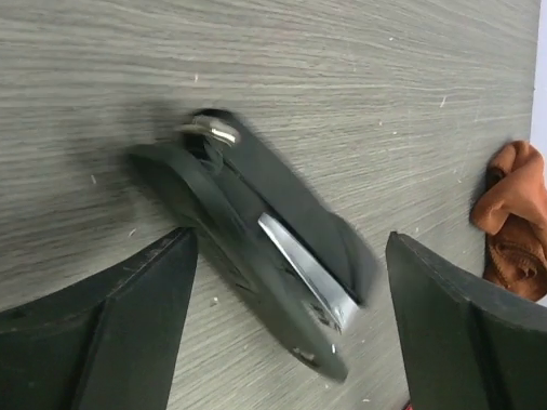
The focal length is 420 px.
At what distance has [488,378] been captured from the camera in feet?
0.237

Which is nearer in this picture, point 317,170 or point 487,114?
point 317,170

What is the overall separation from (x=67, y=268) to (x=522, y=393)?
0.137 m

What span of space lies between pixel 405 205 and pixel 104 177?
23.7 cm

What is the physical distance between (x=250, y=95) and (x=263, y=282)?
3.37 inches

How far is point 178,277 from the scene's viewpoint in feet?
0.428

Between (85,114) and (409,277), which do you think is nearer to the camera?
(409,277)

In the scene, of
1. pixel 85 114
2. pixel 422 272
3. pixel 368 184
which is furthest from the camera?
pixel 368 184

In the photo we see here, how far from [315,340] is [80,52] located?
0.489 ft

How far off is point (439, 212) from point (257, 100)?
0.242 metres

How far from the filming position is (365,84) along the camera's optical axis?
10.39 inches

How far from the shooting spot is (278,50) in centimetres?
20.5

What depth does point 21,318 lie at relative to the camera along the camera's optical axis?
0.073m

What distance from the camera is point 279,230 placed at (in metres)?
0.165

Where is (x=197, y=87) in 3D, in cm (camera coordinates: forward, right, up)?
(17.4, -3.1, 4.8)

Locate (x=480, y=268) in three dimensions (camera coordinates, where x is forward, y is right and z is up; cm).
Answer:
(48.3, 24.2, -7.4)

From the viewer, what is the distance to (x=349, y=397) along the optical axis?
0.969 feet

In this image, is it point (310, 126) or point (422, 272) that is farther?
point (310, 126)

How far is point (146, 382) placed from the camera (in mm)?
104

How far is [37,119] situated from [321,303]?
0.411ft

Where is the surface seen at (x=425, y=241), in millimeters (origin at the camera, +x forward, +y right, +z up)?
(360, 131, -32)

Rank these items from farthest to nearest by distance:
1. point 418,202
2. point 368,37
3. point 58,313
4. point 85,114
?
point 418,202 > point 368,37 > point 85,114 > point 58,313

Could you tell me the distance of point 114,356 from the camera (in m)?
0.085
